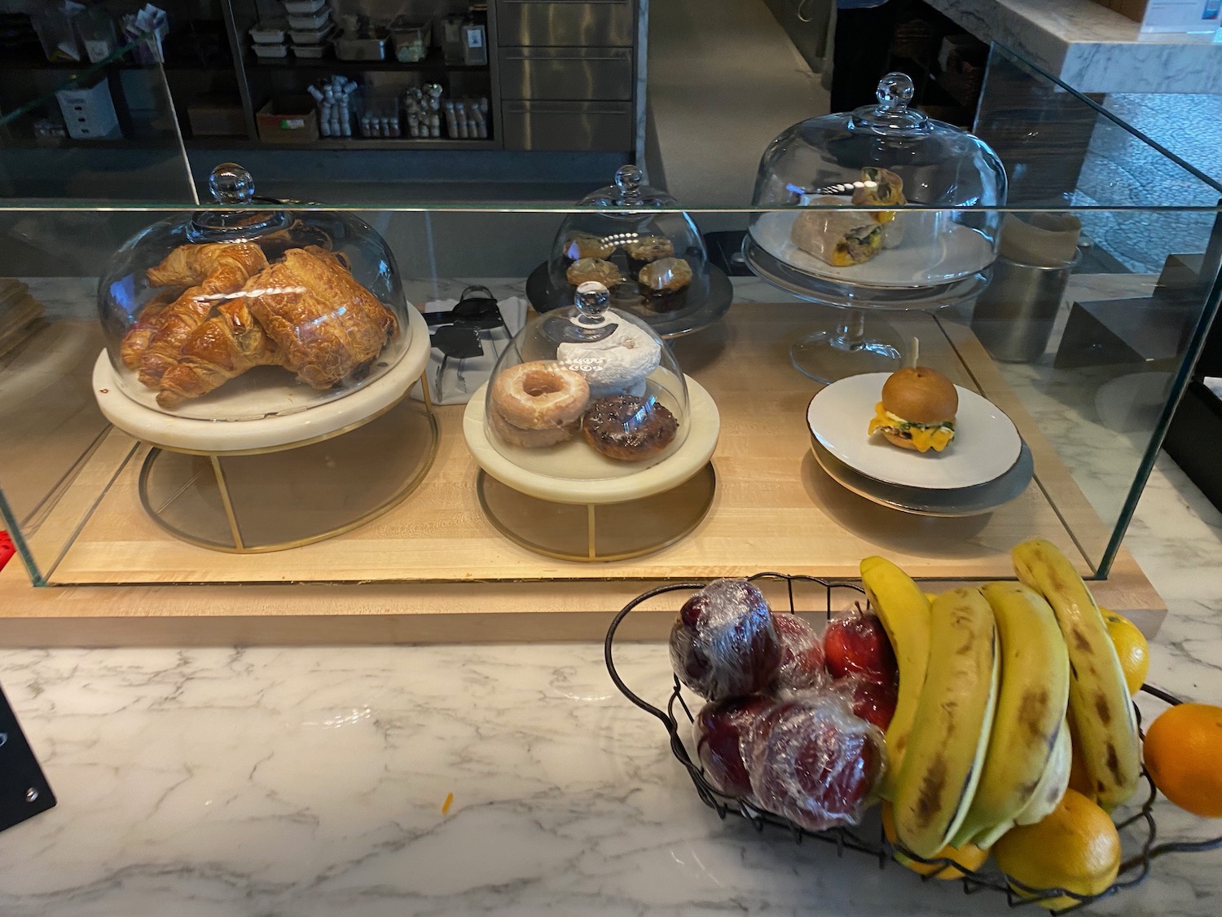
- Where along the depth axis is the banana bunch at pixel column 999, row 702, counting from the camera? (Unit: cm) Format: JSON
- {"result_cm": 74.5}
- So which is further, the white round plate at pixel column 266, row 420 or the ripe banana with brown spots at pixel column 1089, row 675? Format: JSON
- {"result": "white round plate"}
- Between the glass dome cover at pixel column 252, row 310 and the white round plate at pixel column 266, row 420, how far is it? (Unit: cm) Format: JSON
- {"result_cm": 9.8}
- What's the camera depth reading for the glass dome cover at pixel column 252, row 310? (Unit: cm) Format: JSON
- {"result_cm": 102.3}
